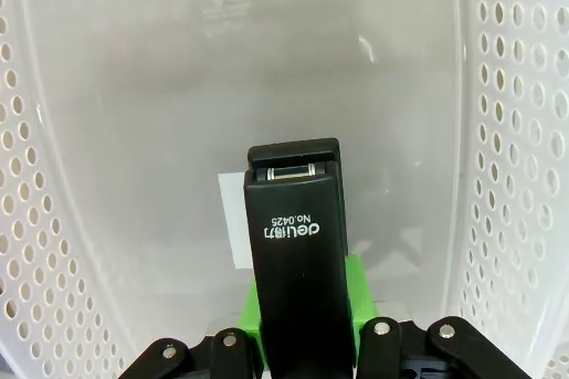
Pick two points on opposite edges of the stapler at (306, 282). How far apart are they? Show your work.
Actual size: about 2.6 cm
Edge pixels: (257, 286), (346, 279)
Size in the image = sqrt((346 - 257)^2 + (286 - 279)^2) = 89 px
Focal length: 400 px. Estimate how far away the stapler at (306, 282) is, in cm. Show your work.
Distance = focal length * actual size / size in the image = 400 * 2.6 / 89 = 11.7 cm
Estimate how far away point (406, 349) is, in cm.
9.9
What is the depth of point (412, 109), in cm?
15.6
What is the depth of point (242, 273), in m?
0.190
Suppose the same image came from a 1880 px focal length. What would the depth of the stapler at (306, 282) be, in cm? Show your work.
Distance = focal length * actual size / size in the image = 1880 * 2.6 / 89 = 54.9 cm
